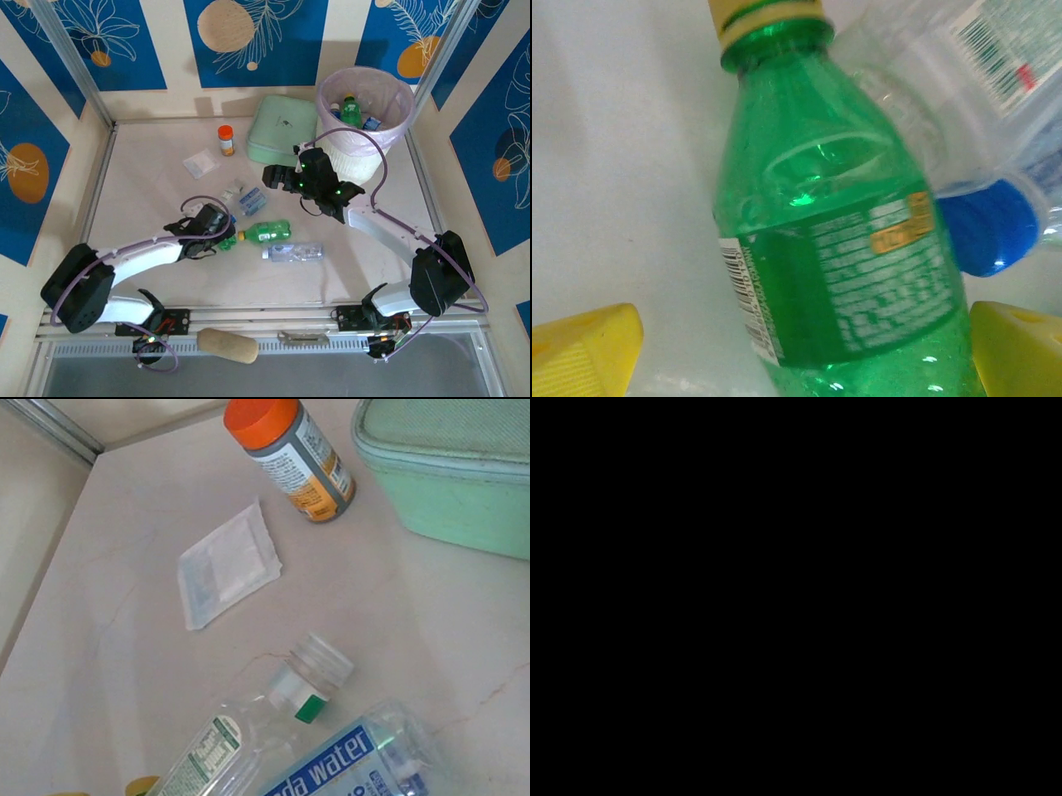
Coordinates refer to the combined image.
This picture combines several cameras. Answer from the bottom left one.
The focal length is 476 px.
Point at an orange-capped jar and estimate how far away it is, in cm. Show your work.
Pixel: (291, 449)
Edges: (264, 470), (320, 428)
Apparent span = √((320 - 264)² + (470 - 428)²) = 70 px
True span ≈ 5.0 cm
Distance from the camera = focal length · true span / apparent span = 476 · 5.0 / 70 = 34.0 cm
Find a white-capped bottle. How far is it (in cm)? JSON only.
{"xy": [237, 765], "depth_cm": 27.9}
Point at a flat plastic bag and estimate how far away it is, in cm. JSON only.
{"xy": [227, 567], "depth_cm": 43.0}
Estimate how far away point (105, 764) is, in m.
0.42
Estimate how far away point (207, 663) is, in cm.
40.4
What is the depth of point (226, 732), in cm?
28.7
